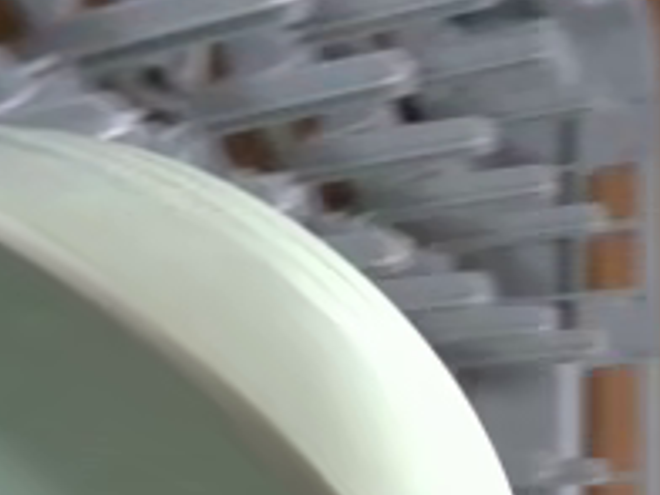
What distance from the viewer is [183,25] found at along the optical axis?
304mm

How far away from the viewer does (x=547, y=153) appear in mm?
525

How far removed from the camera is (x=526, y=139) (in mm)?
526

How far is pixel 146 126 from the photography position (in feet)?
1.163

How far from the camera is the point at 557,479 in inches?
18.43

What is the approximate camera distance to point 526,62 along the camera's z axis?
1.715 ft

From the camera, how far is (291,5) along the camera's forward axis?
288 mm

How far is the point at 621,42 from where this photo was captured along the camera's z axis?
512mm

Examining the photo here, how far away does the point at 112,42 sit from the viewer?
0.316 m
